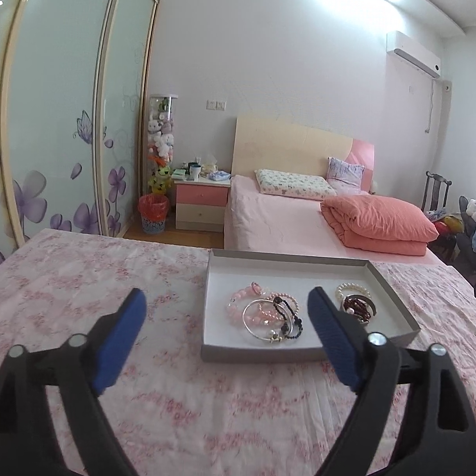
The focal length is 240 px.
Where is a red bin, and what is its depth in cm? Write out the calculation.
Location: (153, 213)
Edges: (138, 211), (166, 216)
Apparent size = sqrt((166 - 138)^2 + (216 - 211)^2) = 28 px
True size: about 24.0 cm
Depth = focal length * true size / apparent size = 240 * 24.0 / 28 = 205.7 cm
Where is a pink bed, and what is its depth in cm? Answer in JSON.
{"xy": [287, 221], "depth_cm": 142.4}
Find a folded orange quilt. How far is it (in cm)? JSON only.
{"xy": [377, 221], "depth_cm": 111.2}
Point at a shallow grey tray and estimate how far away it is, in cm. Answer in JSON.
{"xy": [397, 299], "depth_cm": 32.4}
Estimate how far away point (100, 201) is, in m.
1.425
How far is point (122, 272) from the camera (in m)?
0.373
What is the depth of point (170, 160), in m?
2.039
